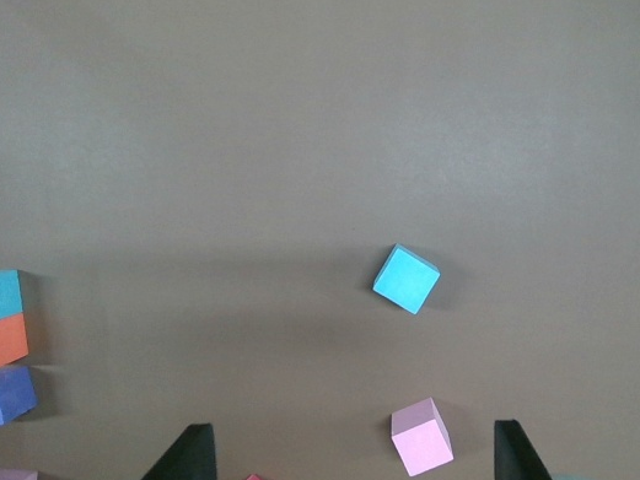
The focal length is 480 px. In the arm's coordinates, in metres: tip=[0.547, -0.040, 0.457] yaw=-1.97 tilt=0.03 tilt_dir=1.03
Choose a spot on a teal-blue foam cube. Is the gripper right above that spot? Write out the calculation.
Teal-blue foam cube: at (407, 278)
Going straight down, the gripper lands at: (385, 267)
Gap right in the picture ≈ 0.025 m
Gap up in the picture ≈ -0.013 m
Picture right, in the arm's axes = (cos(yaw), sin(yaw)) = (cos(-1.97), sin(-1.97)) = (-0.389, -0.921)
Picture up, in the arm's axes = (-sin(yaw), cos(yaw)) = (0.921, -0.389)
Move = gap right × picture right + gap up × picture up = 0.025 × (-0.389, -0.921) + (-0.013) × (0.921, -0.389) = (-0.022, -0.018) m
New position = tip + move = (0.547, -0.040) + (-0.022, -0.018) = (0.525, -0.058) m
Distance to move = √((-0.022)² + (-0.018)²) = 0.028 m
Lined up (within 0.02 m)? 0.028 ≥ 0.02, so no
